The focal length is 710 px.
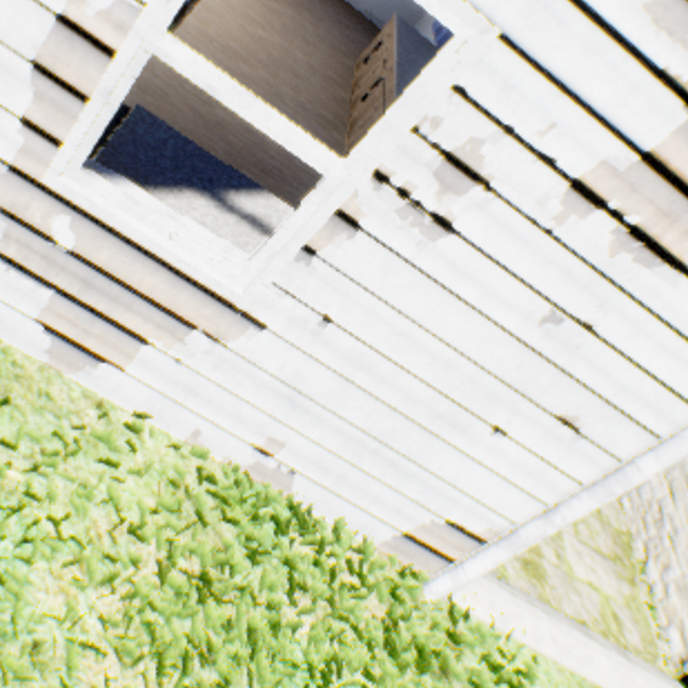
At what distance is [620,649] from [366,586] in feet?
7.39

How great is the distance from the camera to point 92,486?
11.1 ft

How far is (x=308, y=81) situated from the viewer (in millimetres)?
8138

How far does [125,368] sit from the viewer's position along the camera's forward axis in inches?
139

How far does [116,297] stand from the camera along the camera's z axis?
3.23 metres

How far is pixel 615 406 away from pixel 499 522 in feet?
3.30

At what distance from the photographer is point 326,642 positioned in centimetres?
376

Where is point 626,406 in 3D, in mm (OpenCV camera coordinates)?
(1303, 262, 3492)

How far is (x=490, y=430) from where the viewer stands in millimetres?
3657

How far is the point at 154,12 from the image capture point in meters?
2.35

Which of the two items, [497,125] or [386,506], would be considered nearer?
[497,125]

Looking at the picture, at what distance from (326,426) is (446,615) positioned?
4.95 ft

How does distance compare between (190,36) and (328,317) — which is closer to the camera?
(328,317)

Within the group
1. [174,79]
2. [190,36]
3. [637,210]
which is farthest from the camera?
[190,36]

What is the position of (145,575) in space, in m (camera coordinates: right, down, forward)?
(-0.89, 1.00, 3.26)

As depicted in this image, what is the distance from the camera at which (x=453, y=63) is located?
243cm

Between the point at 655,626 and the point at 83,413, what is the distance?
4.61 meters

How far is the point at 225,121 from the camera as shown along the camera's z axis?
6.24 metres

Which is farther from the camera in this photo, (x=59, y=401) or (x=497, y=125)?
(x=59, y=401)

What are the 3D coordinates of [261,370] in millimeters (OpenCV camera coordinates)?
(-409, 111, 3485)

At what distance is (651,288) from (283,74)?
5.87m

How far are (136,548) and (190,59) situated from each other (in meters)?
2.19

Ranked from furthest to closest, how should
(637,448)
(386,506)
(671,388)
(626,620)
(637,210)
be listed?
(626,620)
(386,506)
(637,448)
(671,388)
(637,210)
